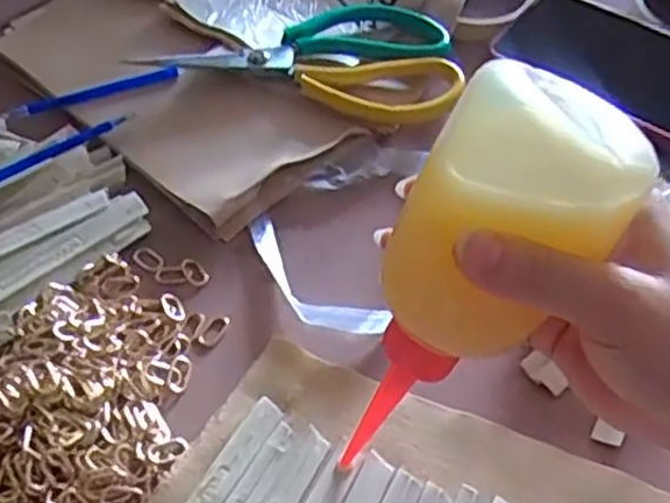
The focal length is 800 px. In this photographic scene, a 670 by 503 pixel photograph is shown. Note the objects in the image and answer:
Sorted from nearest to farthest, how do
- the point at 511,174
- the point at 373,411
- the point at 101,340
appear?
the point at 511,174, the point at 373,411, the point at 101,340

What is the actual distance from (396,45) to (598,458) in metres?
0.27

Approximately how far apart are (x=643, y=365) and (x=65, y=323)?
0.25m

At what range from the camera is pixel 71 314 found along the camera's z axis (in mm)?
370

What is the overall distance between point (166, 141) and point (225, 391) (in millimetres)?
152

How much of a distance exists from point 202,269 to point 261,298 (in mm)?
36

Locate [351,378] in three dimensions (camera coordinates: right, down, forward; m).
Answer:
(0.008, 0.058, 0.363)

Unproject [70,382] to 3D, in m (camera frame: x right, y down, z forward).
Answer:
(-0.110, 0.054, 0.340)

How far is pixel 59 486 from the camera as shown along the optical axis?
0.32 m

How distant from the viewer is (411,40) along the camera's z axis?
0.51 meters

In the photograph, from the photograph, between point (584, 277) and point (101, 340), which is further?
point (101, 340)

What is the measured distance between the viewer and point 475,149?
9.81 inches

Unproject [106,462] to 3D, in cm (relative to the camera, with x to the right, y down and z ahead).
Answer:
(-9.2, 8.5, 33.0)

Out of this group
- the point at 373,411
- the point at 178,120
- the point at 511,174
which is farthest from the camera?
the point at 178,120

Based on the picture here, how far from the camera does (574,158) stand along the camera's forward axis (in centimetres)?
24.2

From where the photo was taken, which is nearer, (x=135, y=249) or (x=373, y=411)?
(x=373, y=411)

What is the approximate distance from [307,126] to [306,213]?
0.06 meters

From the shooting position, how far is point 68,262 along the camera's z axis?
390 mm

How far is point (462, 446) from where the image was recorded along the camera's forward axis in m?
0.34

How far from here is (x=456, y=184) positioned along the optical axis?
0.836 ft

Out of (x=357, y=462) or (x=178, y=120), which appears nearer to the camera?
(x=357, y=462)

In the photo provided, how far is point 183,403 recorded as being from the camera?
357mm

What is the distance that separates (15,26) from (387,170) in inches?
10.45
